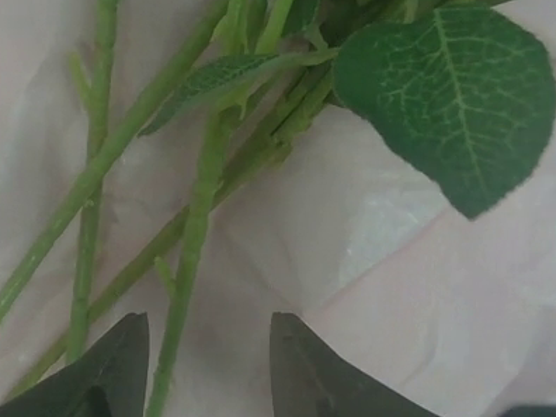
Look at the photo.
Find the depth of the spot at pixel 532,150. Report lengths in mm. About 86 mm from the camera.
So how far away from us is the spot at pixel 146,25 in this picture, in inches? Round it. It's roughly 6 in from the lens.
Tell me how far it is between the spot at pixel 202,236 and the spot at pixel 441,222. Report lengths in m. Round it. Best guess: 0.06 m.
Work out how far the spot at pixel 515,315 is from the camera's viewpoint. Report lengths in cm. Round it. That's 18 cm.
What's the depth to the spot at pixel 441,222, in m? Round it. The spot at pixel 441,222 sits about 0.17 m away.
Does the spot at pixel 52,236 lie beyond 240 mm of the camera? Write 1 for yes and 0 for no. 0
